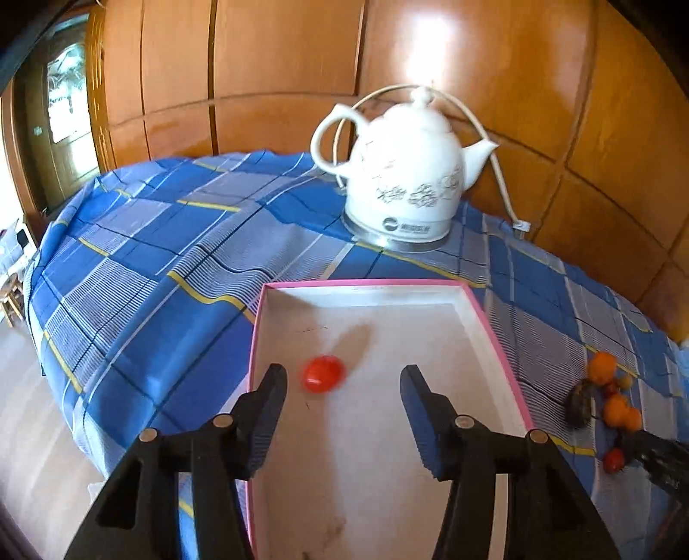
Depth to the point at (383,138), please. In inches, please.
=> 9.8 inches
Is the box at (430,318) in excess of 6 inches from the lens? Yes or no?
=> yes
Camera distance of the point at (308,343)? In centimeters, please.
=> 21.0 centimeters
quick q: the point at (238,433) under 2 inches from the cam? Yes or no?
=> no
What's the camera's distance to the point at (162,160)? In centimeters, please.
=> 51.9 centimeters
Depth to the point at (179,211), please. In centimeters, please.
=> 35.6 centimeters
